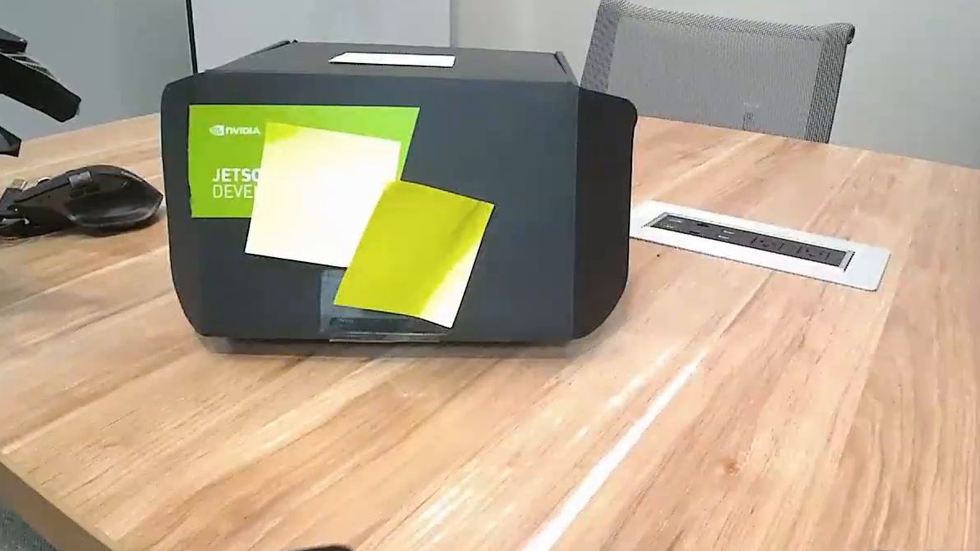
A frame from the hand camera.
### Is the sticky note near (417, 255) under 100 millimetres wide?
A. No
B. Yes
B

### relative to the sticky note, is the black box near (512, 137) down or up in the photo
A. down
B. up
B

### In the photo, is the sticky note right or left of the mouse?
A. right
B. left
A

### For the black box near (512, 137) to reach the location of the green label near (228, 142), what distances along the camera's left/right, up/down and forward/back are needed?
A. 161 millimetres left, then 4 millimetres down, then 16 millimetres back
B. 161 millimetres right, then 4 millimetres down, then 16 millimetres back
A

